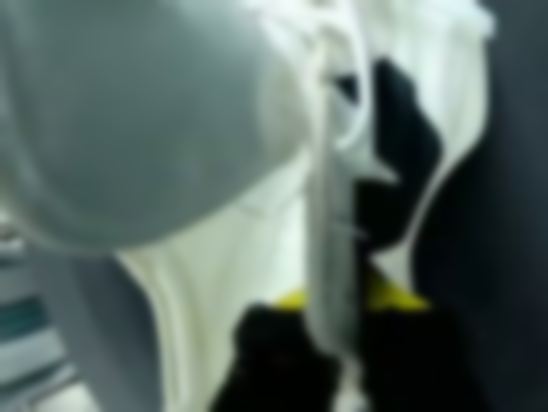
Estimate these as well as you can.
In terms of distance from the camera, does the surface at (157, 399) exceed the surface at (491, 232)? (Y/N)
Y
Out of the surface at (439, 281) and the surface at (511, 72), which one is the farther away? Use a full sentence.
Between the surface at (439, 281) and the surface at (511, 72), the more distant from the lens is the surface at (439, 281).
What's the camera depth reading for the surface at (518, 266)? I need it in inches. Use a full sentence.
The camera sees the surface at (518, 266) at a depth of 6.1 inches.
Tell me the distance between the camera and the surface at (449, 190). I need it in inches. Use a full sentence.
Relative to the camera, the surface at (449, 190) sits at a depth of 6.6 inches.
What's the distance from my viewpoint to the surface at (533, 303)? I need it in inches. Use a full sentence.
Looking through the camera, the surface at (533, 303) is about 6.0 inches away.
